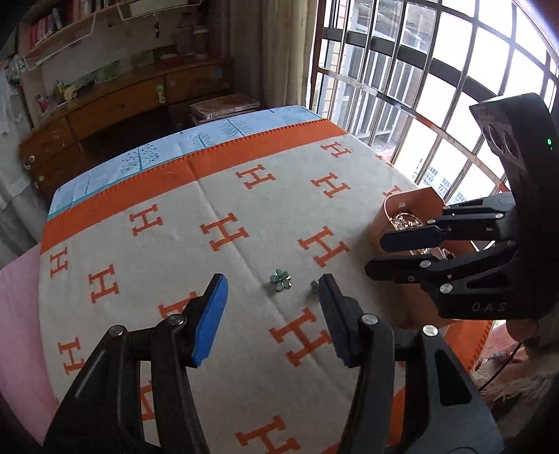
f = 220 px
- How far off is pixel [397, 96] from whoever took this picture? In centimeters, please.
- 54.6 cm
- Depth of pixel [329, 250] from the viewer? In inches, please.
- 9.7 in
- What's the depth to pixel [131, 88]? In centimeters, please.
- 65.9 cm
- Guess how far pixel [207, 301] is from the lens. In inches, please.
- 3.6 in
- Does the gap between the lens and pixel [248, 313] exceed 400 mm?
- No
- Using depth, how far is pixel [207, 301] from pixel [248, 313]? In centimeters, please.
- 11.8 cm
